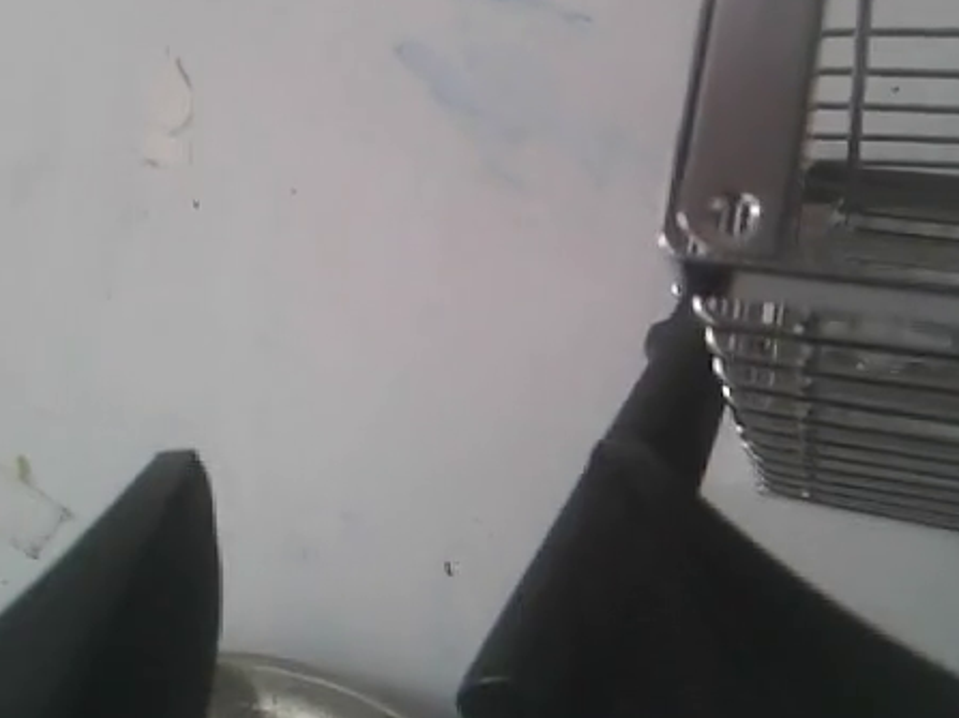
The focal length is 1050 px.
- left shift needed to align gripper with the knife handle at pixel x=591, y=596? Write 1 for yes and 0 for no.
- 0
